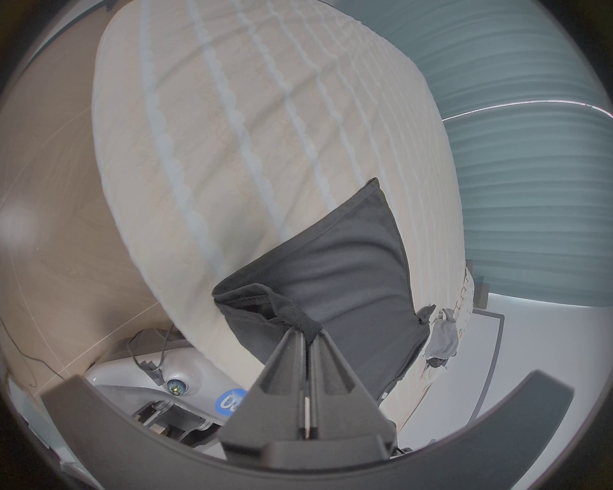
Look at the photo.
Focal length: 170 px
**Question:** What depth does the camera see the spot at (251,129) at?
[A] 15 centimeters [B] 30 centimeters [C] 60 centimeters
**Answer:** [A] 15 centimeters

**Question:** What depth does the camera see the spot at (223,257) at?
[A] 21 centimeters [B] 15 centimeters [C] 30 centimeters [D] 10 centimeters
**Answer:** [B] 15 centimeters

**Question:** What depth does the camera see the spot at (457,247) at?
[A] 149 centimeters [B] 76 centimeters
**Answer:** [B] 76 centimeters

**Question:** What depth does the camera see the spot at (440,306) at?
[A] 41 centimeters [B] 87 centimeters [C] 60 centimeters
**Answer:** [C] 60 centimeters

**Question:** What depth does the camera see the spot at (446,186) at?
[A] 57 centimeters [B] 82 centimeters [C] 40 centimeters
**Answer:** [A] 57 centimeters

